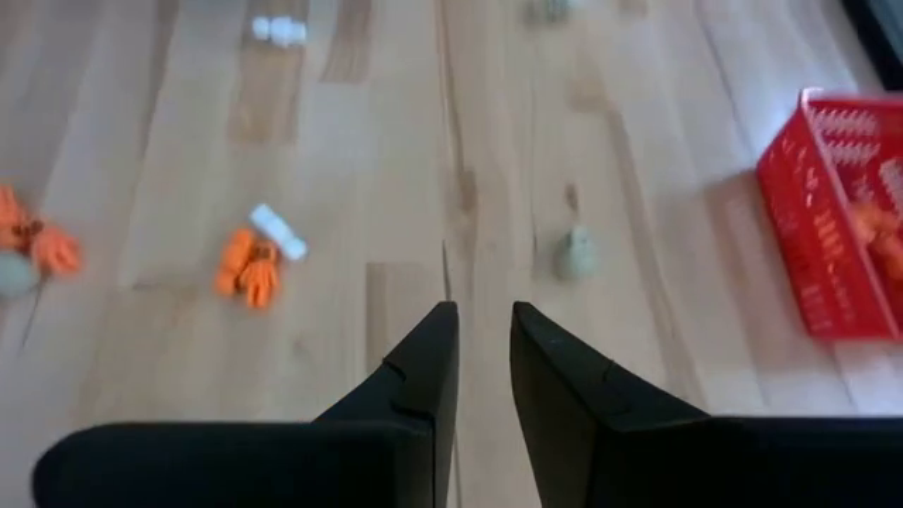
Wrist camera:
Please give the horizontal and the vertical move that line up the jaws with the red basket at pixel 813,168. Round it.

Right by 20 cm and up by 1 cm

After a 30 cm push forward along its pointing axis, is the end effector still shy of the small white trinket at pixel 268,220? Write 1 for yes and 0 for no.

0

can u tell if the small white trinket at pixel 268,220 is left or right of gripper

Left

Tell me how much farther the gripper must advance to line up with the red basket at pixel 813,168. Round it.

17 cm

